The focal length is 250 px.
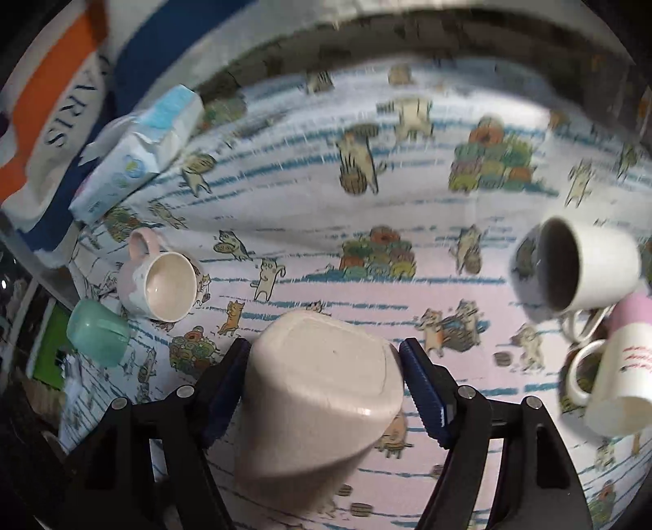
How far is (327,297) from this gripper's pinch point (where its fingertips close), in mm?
110

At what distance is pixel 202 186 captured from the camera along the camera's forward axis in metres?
0.18

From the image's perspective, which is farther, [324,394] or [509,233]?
[509,233]

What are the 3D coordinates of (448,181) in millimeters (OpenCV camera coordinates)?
(88, -67, 156)

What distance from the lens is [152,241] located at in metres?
0.23

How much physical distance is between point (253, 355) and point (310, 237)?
5.88 inches

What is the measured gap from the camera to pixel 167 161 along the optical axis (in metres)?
0.18

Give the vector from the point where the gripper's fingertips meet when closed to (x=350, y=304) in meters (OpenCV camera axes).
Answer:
(0.021, -0.009, 0.098)

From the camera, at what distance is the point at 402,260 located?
0.23 meters

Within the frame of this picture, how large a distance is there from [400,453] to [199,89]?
0.40 metres

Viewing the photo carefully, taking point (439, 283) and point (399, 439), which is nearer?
point (399, 439)

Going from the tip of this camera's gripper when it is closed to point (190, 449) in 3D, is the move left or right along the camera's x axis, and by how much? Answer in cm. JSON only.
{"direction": "left", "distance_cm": 3.8}

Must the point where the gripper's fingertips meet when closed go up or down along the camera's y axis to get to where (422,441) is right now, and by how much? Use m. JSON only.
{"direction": "down", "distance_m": 0.084}

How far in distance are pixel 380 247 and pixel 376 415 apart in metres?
0.17

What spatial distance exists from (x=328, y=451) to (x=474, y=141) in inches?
7.43

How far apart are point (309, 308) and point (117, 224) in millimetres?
269

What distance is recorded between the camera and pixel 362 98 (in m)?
0.14

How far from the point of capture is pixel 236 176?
0.578 ft

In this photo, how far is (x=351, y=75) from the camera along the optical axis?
17.2cm

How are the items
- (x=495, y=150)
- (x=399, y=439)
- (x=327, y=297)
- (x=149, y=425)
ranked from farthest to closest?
(x=327, y=297), (x=399, y=439), (x=495, y=150), (x=149, y=425)

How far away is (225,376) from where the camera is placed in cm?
8.2

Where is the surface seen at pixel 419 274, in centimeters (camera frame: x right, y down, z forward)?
(8.8, 0.0, 22.5)

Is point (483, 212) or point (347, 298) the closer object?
point (483, 212)

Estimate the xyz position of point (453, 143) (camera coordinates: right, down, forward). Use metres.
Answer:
(0.083, -0.085, 0.131)

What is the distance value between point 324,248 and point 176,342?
199 millimetres

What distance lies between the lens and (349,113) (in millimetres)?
134

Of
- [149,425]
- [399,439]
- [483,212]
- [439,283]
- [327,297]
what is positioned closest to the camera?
[149,425]
